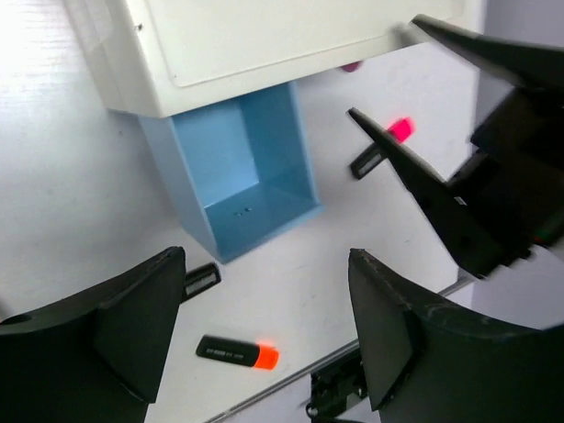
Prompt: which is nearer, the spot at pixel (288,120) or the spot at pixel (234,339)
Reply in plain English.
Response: Closer: the spot at pixel (288,120)

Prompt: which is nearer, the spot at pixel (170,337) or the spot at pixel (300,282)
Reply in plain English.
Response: Closer: the spot at pixel (170,337)

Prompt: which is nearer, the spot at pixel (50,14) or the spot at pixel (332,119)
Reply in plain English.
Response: Closer: the spot at pixel (50,14)

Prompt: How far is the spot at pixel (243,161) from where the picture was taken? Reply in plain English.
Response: Approximately 27.1 cm.

